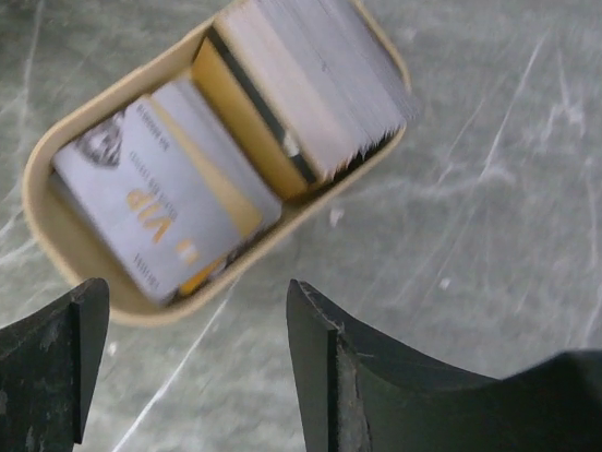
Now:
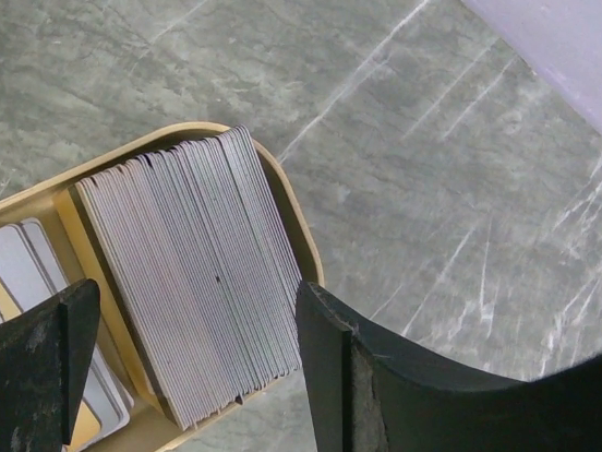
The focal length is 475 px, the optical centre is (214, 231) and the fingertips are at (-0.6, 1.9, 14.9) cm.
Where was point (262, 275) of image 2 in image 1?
[355, 59]
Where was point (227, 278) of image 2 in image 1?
[330, 65]
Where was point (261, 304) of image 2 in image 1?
[359, 78]
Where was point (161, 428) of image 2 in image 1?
[307, 203]
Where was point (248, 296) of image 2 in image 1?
[348, 74]
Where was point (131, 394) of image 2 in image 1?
[277, 194]
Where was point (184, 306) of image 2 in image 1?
[305, 88]
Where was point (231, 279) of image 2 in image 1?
[333, 65]
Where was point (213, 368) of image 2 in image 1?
[336, 129]
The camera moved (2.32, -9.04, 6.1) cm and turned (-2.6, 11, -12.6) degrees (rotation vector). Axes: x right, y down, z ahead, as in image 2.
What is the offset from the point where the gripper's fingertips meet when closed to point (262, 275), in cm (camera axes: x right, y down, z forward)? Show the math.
Match in image 1: (355, 59)
Lens distortion: small
With the camera's turn undone = (355, 59) rotated by (2.6, -11, 12.6) degrees = (297, 67)
Parallax in y = 67 - 275 = -208 px
Pixels from centre = 67 - 231 = -164 px
Depth = (focal length * move down - pixels from centre * move ahead) / parallax = (475 * (-9.04) - (-164) * 6.1) / (-208) = (-4294 - (-1000.4)) / (-208) = -3293.6 / (-208) = 15.8 cm
Right of the camera = (x - centre x) * depth / focal length = (262 - 214) * 15.8 / 475 = 1.6 cm
Down from the camera = (y - centre y) * depth / focal length = (275 - 231) * 15.8 / 475 = 1.5 cm
Offset = (right, down, depth) - fingertips = (1.6, 1.5, 15.8) - (-0.6, 1.9, 14.9) = (2.2, -0.4, 0.9) cm
Between the fingers? maybe
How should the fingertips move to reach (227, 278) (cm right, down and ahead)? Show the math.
Match in image 1: (330, 65)
Lens distortion: small
With the camera's turn undone = (330, 65) rotated by (2.6, -11, 12.6) degrees = (273, 66)
Parallax in y = 66 - 278 = -212 px
Pixels from centre = 66 - 231 = -165 px
Depth = (focal length * move down - pixels from centre * move ahead) / parallax = (475 * (-9.04) - (-165) * 6.1) / (-212) = (-4294 - (-1006.5)) / (-212) = -3287.5 / (-212) = 15.5 cm
Right of the camera = (x - centre x) * depth / focal length = (227 - 214) * 15.5 / 475 = 0.4 cm
Down from the camera = (y - centre y) * depth / focal length = (278 - 231) * 15.5 / 475 = 1.5 cm
Offset = (right, down, depth) - fingertips = (0.4, 1.5, 15.5) - (-0.6, 1.9, 14.9) = (1.0, -0.4, 0.6) cm
Between the fingers? maybe
